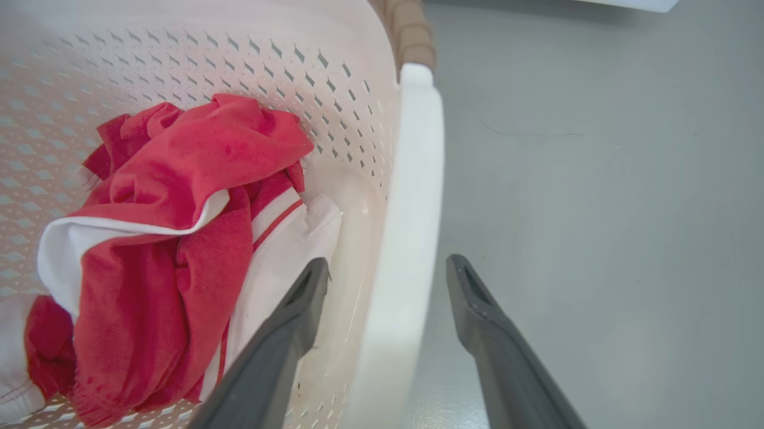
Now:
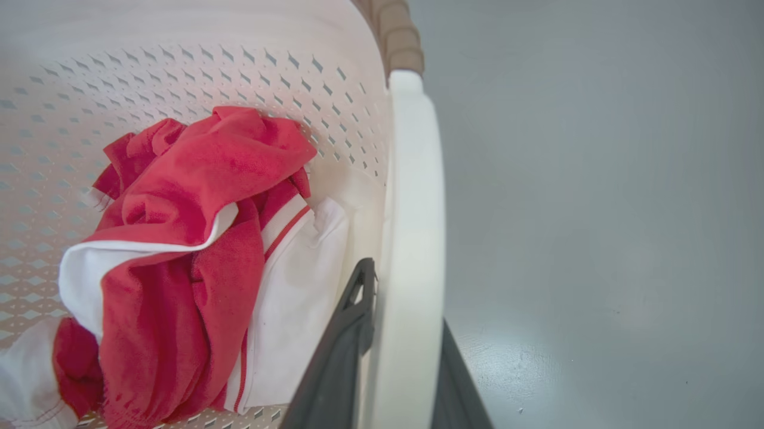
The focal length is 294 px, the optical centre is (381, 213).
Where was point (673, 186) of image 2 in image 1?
out of view
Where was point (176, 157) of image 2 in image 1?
moved
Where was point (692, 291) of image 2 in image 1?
out of view
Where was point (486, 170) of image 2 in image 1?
out of view
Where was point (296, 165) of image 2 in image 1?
moved
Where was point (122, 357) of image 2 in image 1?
moved
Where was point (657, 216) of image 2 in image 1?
out of view
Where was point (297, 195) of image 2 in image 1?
moved
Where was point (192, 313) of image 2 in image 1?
moved
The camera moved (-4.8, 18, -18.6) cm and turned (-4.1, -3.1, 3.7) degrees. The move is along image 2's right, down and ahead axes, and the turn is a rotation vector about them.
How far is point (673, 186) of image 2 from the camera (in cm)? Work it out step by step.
Same point in image 1: out of view, so can't triangulate
Depth ≈ 32.9 cm
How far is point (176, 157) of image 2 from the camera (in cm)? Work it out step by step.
Same point in image 1: it moved, so can't triangulate
Depth ≈ 12.0 cm
